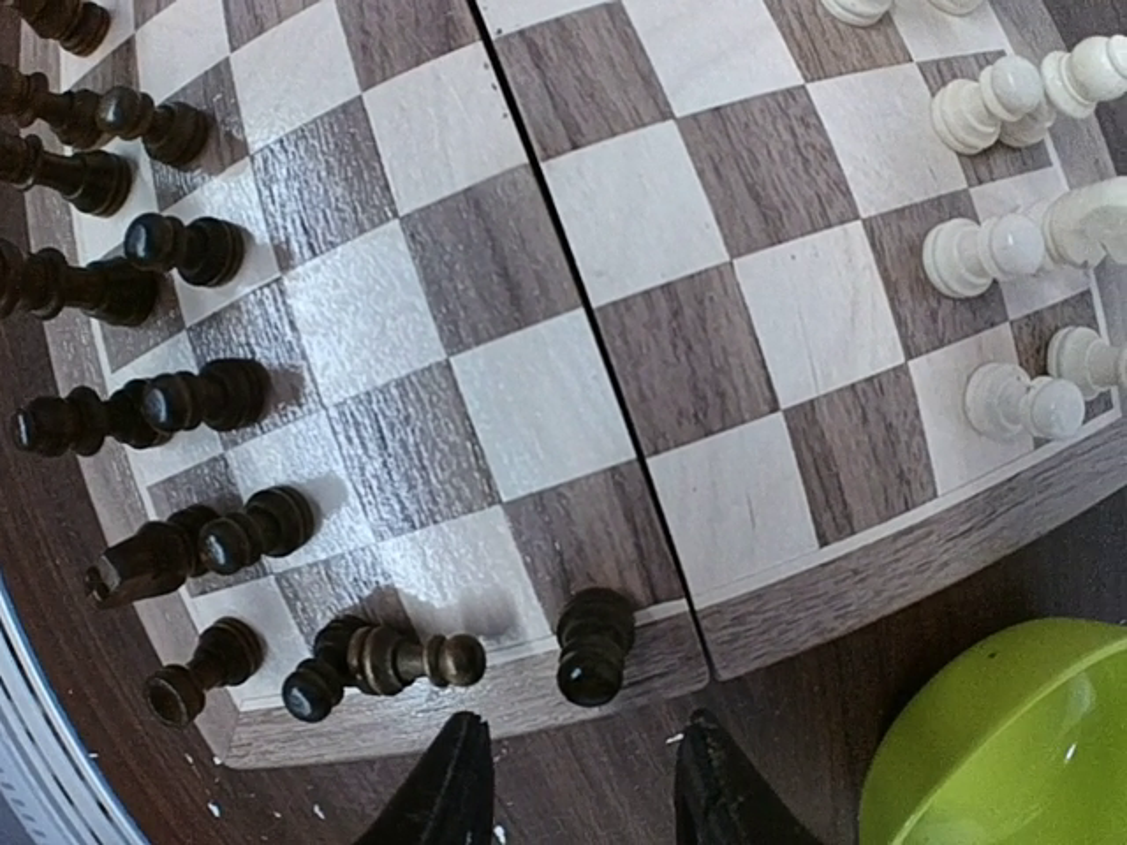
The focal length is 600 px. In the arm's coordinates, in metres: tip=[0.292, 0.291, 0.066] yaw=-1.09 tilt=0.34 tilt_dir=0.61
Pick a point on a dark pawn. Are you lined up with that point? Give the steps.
Dark pawn: pixel (596, 620)
Spot straight below the gripper: (582, 725)
Error right in the picture: about 0.002 m
Error up in the picture: about 0.015 m
Picture right, in the arm's axes = (cos(yaw), sin(yaw)) = (cos(-1.09), sin(-1.09)) = (0.462, -0.887)
Picture up, in the arm's axes = (-sin(yaw), cos(yaw)) = (0.887, 0.462)
Move = error right * picture right + error up * picture up = 0.002 * (0.462, -0.887) + 0.015 * (0.887, 0.462) = (0.014, 0.005) m
Target = tip + move = (0.292, 0.291) + (0.014, 0.005) = (0.306, 0.296) m
Distance to move = sqrt(0.014^2 + 0.005^2) = 0.015 m
Lined up (within 0.02 m)? 0.015 < 0.02, so yes
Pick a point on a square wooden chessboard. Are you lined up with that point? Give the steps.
Square wooden chessboard: pixel (592, 315)
Spot straight below the gripper: (582, 725)
Error right in the picture: about 0.003 m
Error up in the picture: about 0.072 m
Picture right, in the arm's axes = (cos(yaw), sin(yaw)) = (cos(-1.09), sin(-1.09)) = (0.462, -0.887)
Picture up, in the arm's axes = (-sin(yaw), cos(yaw)) = (0.887, 0.462)
Move = error right * picture right + error up * picture up = 0.003 * (0.462, -0.887) + 0.072 * (0.887, 0.462) = (0.065, 0.031) m
Target = tip + move = (0.292, 0.291) + (0.065, 0.031) = (0.357, 0.322) m
Distance to move = sqrt(0.065^2 + 0.031^2) = 0.072 m
Lined up (within 0.02 m)? 0.072 >= 0.02, so no
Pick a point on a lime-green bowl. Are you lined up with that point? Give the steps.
Lime-green bowl: pixel (1008, 749)
Spot straight below the gripper: (582, 725)
Error right in the picture: about 0.130 m
Error up in the picture: about -0.054 m
Picture right, in the arm's axes = (cos(yaw), sin(yaw)) = (cos(-1.09), sin(-1.09)) = (0.462, -0.887)
Picture up, in the arm's axes = (-sin(yaw), cos(yaw)) = (0.887, 0.462)
Move = error right * picture right + error up * picture up = 0.130 * (0.462, -0.887) + (-0.054) * (0.887, 0.462) = (0.012, -0.140) m
Target = tip + move = (0.292, 0.291) + (0.012, -0.140) = (0.304, 0.151) m
Distance to move = sqrt(0.012^2 + (-0.140)^2) = 0.141 m
Lined up (within 0.02 m)? 0.141 >= 0.02, so no
